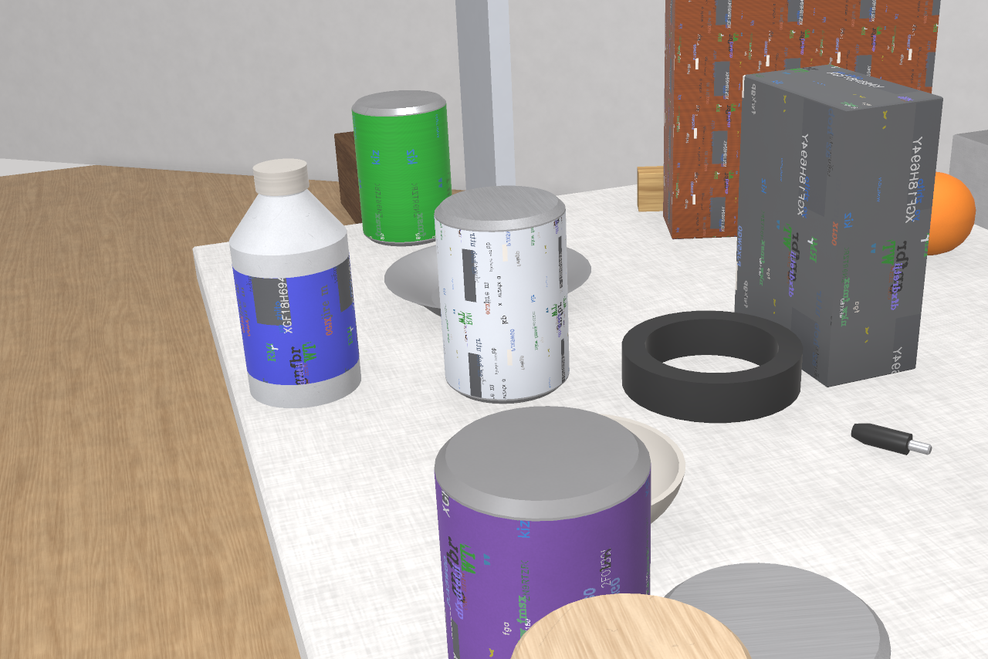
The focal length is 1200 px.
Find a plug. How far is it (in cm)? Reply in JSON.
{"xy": [888, 439], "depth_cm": 61.0}
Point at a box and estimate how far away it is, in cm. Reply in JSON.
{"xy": [837, 215], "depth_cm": 64.6}
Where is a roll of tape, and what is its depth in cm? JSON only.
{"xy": [712, 389], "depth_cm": 64.5}
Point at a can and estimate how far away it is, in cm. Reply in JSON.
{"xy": [503, 292], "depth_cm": 65.4}
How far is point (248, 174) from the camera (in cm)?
465.4
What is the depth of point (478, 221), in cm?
64.4
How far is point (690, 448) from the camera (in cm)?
62.8
